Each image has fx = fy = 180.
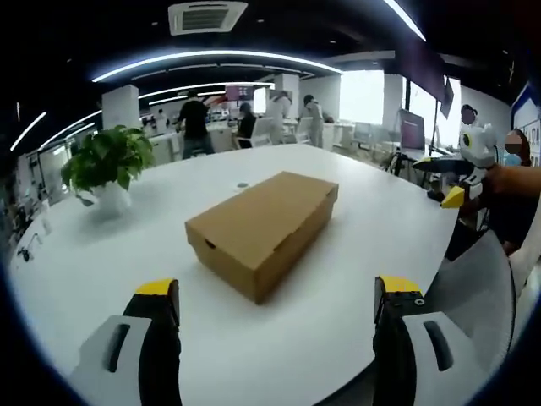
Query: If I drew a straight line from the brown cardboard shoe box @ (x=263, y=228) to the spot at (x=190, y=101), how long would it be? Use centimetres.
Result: 281.3 cm
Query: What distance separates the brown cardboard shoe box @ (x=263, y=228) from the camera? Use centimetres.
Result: 25.9 cm
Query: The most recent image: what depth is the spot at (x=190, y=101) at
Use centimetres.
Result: 220.0 cm
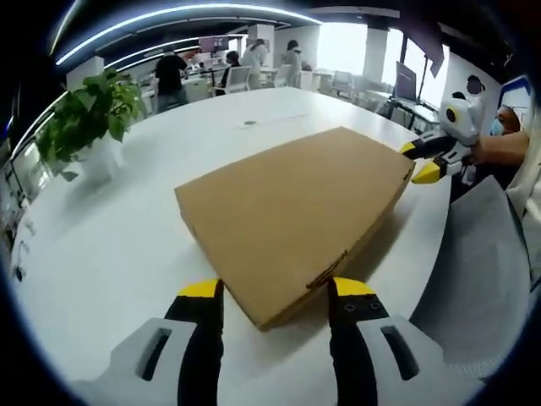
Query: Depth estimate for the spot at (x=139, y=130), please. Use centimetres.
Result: 58.4 cm
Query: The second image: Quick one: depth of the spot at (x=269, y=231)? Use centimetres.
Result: 12.7 cm
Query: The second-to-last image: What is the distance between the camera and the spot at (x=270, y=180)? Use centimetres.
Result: 42.0 cm
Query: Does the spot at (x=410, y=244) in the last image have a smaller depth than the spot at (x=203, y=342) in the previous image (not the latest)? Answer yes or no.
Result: No
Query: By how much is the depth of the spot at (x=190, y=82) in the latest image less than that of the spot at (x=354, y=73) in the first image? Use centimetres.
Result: 200.7 cm
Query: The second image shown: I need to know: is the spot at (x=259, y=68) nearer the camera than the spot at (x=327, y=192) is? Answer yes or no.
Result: No
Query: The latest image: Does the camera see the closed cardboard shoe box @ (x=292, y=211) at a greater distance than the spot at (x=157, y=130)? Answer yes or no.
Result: No
